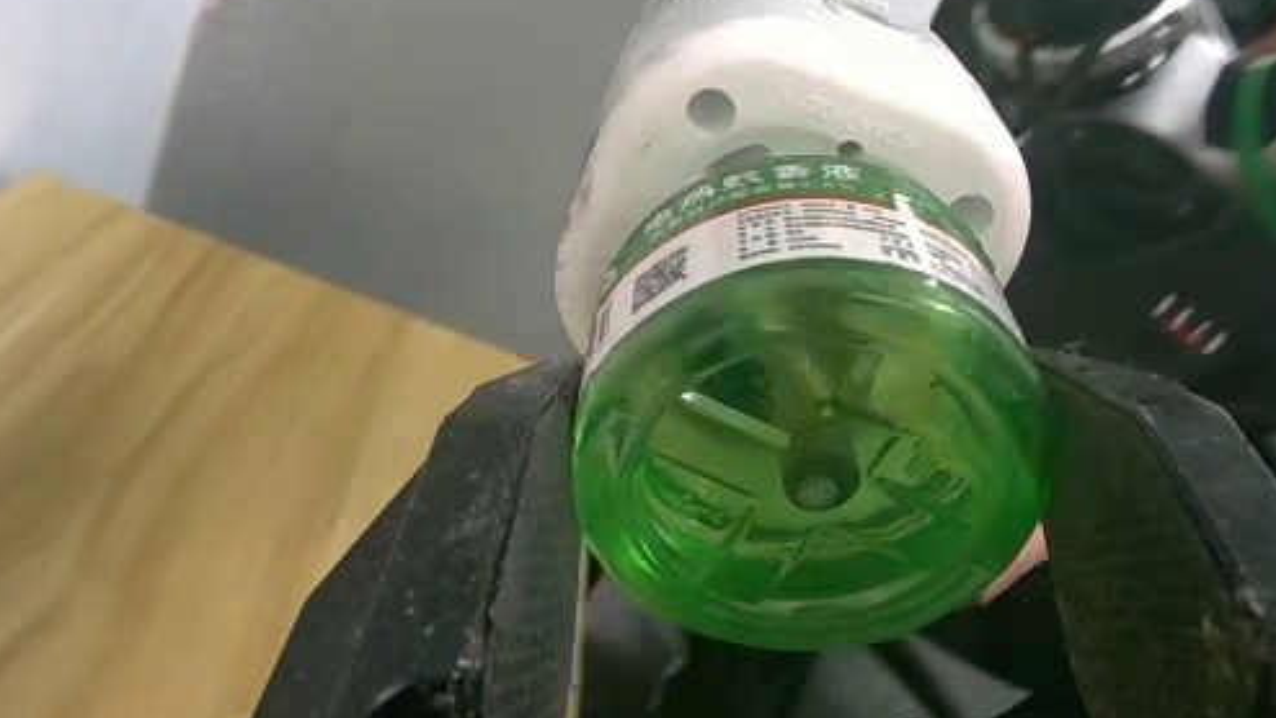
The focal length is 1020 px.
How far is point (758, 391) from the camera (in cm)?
8.7
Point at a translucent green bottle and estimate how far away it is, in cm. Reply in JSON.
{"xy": [812, 430], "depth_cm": 8.8}
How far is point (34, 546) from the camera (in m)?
0.315
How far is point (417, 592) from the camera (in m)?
0.063
